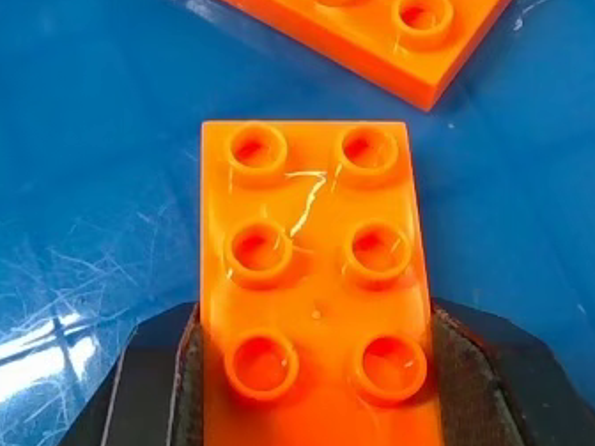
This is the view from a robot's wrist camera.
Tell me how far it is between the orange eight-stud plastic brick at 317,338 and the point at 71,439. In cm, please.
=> 3.7 centimetres.
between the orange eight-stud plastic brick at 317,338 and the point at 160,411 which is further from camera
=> The orange eight-stud plastic brick at 317,338.
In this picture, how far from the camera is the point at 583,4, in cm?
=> 13.3 centimetres.
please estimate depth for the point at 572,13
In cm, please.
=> 13.3 centimetres.
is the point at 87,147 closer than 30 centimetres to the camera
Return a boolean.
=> True
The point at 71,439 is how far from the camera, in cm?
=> 6.6 centimetres.
